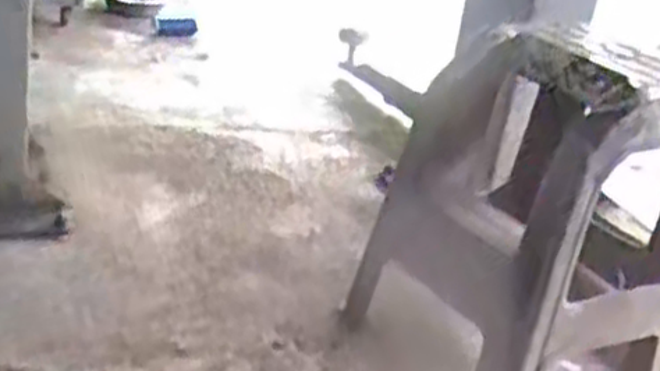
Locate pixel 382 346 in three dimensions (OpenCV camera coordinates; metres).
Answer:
(0.090, 0.281, 1.715)

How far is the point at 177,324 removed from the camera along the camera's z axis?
1.711 metres

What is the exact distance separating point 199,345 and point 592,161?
2.418 ft

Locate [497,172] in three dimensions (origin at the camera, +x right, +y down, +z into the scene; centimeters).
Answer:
(31.6, -2.5, 186.1)

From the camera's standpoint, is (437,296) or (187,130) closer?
(437,296)

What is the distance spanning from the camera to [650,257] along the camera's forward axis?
169.4 centimetres

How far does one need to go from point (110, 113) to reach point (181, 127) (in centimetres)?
31.5

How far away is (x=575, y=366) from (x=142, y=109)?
4.543ft

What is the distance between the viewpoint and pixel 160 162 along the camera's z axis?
89.29 inches

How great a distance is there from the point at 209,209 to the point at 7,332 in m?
0.683

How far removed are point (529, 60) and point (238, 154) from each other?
37.60 inches

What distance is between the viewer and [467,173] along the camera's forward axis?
1848mm

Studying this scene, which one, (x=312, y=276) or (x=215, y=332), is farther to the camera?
(x=312, y=276)

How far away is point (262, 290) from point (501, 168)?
0.511 m

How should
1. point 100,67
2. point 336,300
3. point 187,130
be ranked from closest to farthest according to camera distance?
1. point 336,300
2. point 187,130
3. point 100,67

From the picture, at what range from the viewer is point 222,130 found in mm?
2424

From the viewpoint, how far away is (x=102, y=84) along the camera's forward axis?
8.853ft

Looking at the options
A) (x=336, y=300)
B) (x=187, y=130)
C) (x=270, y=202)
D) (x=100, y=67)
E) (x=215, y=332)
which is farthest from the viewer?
(x=100, y=67)

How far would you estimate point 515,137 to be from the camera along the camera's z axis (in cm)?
179.9

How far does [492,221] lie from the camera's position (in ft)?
5.693

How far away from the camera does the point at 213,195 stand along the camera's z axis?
6.956 feet

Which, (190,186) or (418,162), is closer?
(418,162)

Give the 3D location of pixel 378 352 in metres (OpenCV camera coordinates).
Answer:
(0.082, 0.288, 1.699)
